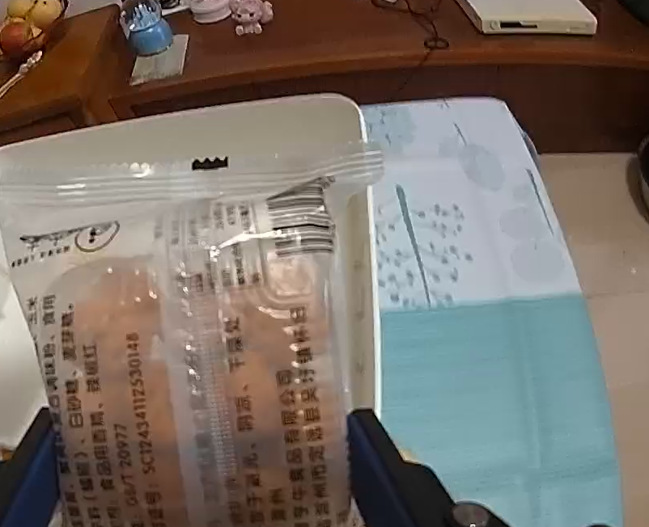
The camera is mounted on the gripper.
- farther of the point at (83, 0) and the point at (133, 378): the point at (83, 0)
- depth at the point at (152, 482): 3.8 in
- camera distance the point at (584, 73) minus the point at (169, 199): 34.9 in
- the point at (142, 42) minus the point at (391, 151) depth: 24.1 in
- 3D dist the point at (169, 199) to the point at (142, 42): 43.4 in
